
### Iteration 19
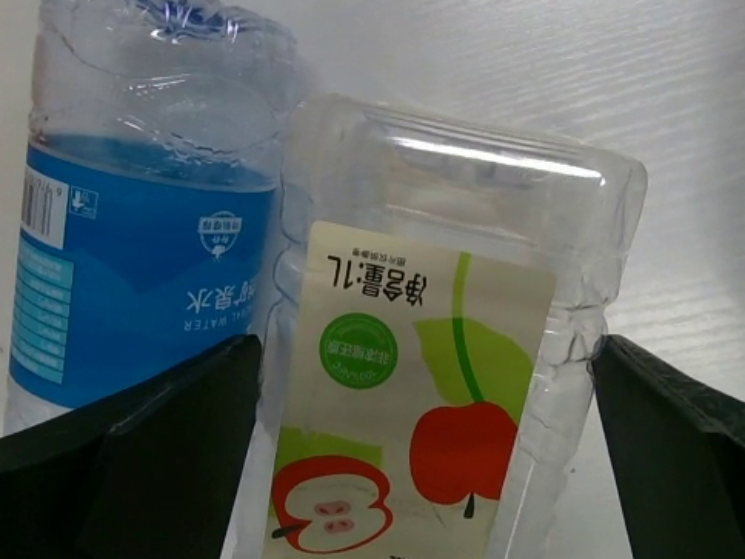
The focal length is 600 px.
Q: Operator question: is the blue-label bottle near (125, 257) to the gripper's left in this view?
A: Yes.

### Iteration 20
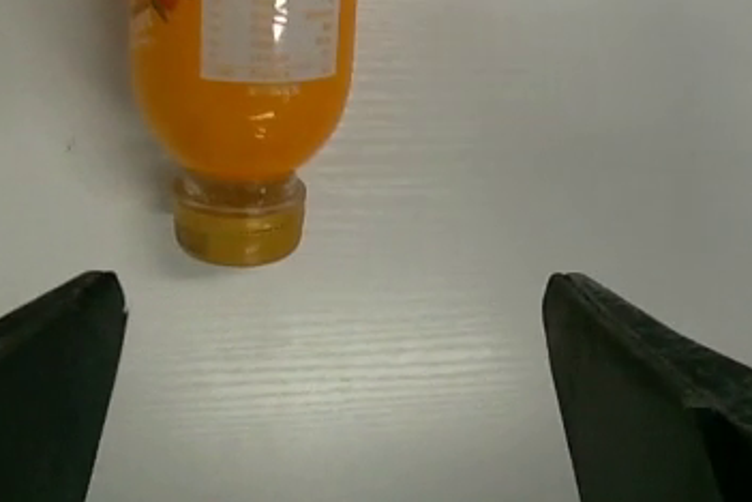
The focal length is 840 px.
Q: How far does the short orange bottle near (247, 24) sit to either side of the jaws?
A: Should be 23 mm to the left.
